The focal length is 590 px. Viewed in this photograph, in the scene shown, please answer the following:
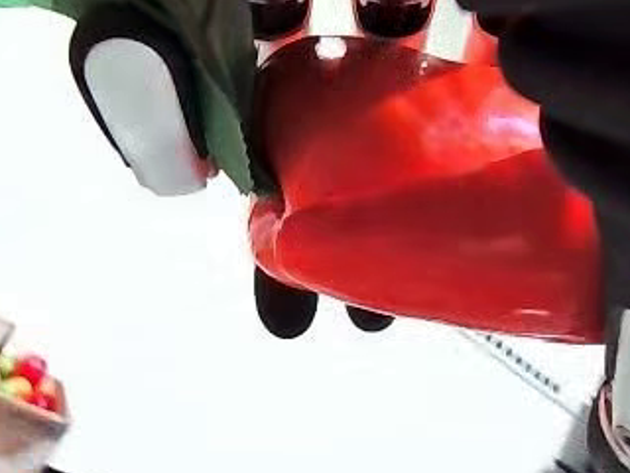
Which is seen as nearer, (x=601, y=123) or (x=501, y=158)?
(x=601, y=123)

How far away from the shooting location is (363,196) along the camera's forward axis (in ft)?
0.34

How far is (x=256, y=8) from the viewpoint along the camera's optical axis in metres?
0.12

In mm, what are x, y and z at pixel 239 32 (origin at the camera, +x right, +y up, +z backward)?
(-11, 30, -94)

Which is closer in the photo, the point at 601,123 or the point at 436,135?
the point at 601,123

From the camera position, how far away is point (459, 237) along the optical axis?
9.6cm

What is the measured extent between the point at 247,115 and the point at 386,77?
0.089 ft

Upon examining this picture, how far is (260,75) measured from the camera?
0.13 m

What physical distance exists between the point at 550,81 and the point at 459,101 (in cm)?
4.3

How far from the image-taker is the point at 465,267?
3.77 inches

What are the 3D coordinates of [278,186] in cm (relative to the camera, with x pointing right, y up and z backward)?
(-0.7, 0.9, -11.6)

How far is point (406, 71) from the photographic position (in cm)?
11.3

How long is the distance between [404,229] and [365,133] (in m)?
0.02

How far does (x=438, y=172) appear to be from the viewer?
0.10 metres

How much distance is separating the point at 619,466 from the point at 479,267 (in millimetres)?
66

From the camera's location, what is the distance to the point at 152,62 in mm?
98

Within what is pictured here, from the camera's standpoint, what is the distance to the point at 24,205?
1.45 meters

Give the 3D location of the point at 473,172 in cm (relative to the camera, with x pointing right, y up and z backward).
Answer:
(2.6, 1.0, -9.8)

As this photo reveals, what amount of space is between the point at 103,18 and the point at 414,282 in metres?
0.06

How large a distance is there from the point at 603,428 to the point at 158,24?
11.5cm
